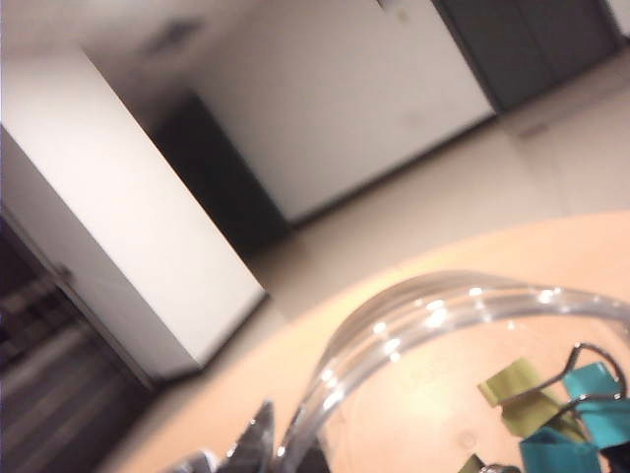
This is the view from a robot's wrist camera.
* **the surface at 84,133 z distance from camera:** 2.46 metres
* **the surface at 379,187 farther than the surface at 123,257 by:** 1.71 metres
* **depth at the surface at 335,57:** 3.41 metres
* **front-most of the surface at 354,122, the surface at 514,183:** The surface at 514,183
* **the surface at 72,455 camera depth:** 2.68 metres
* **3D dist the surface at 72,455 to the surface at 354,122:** 3.01 metres
